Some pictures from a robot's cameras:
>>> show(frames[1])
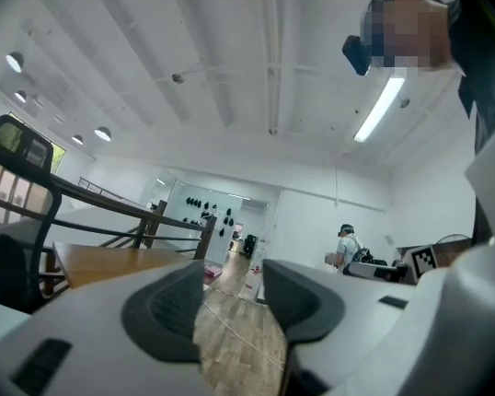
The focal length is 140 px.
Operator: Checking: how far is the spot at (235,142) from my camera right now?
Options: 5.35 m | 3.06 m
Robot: 3.06 m
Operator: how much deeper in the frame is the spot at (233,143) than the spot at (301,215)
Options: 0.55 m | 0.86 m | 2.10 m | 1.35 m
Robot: 0.55 m
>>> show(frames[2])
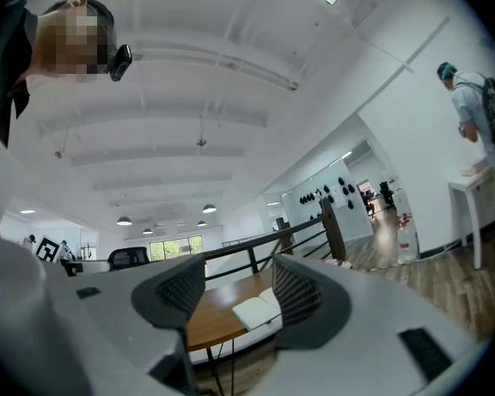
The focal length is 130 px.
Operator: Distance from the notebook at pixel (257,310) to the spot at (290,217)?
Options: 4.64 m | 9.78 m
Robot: 4.64 m
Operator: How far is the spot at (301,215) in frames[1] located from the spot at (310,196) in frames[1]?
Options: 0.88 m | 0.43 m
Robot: 0.43 m
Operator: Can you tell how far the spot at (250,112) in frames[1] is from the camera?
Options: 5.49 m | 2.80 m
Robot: 2.80 m
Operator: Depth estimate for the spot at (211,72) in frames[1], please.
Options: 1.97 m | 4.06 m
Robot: 1.97 m
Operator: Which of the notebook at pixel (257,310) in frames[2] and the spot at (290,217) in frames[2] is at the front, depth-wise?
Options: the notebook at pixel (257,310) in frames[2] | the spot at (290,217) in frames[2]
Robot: the notebook at pixel (257,310) in frames[2]
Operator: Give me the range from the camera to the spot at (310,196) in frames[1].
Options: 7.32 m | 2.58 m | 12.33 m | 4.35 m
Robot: 2.58 m
